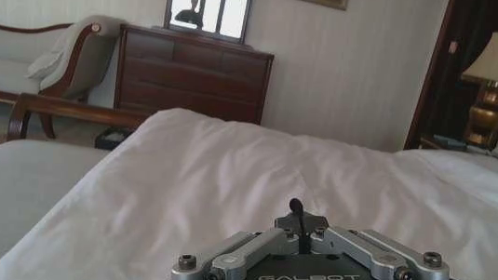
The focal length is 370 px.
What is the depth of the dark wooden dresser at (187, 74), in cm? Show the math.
Physical size ≈ 113.1 cm
Edge pixels: (118, 65), (266, 85)
Apparent size = √((266 − 118)² + (85 − 65)²) = 149 px
Distance = focal length × physical size ÷ apparent size = 370 × 113.1 ÷ 149 = 280.9 cm
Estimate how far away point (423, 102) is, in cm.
352.7
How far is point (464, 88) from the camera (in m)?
3.402
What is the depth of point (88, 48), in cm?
251.1
